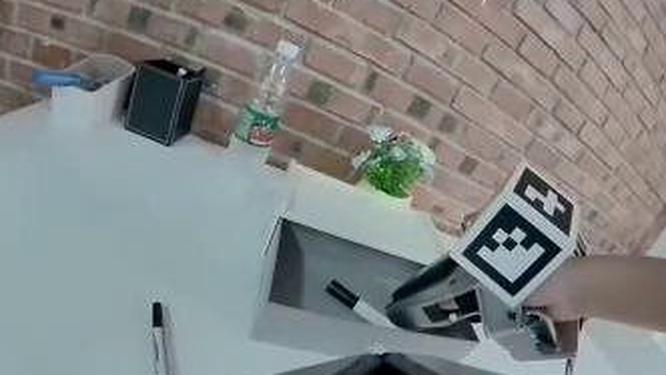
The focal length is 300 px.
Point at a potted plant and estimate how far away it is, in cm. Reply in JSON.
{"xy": [398, 161], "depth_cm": 51.7}
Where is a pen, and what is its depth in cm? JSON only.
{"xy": [157, 309], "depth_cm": 21.5}
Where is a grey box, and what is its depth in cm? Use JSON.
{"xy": [299, 313], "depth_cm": 23.5}
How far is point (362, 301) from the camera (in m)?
0.33
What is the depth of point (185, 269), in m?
0.27
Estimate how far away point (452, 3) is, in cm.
51.1
